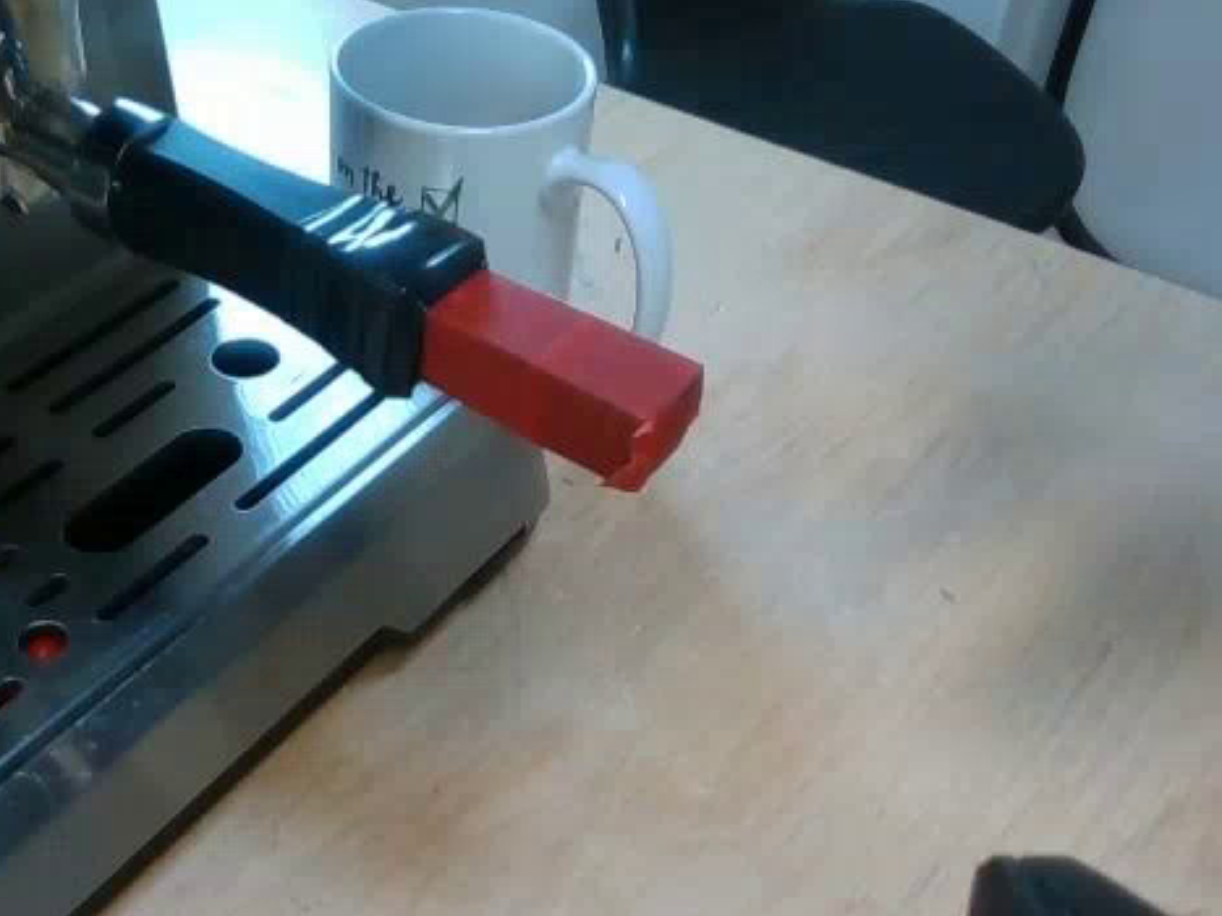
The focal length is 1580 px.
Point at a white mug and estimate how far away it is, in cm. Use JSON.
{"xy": [461, 105], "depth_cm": 51.9}
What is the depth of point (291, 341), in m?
0.44
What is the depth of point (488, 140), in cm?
45.3
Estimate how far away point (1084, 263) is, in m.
0.59
